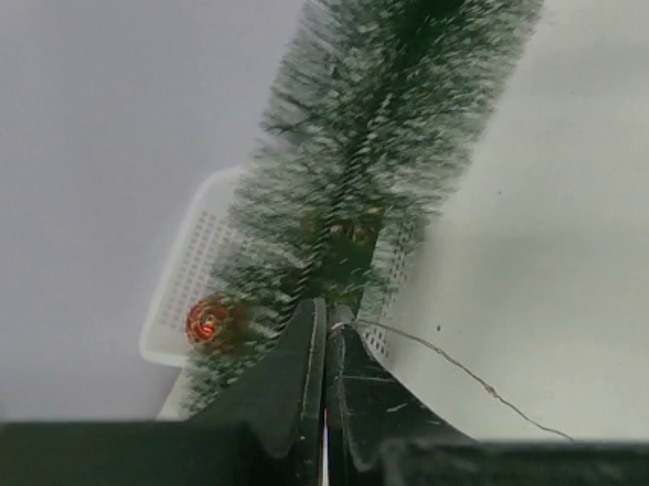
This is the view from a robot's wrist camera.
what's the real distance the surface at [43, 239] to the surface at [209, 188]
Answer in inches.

The distance is about 8.7 inches.

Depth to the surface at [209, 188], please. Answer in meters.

It's 0.808 meters away.

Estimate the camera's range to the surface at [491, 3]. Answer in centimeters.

About 34.0 centimeters from the camera.

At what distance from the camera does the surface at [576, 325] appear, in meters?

0.504 meters.

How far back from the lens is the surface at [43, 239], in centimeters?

Looks like 69.4 centimeters.

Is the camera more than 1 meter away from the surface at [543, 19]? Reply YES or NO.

NO

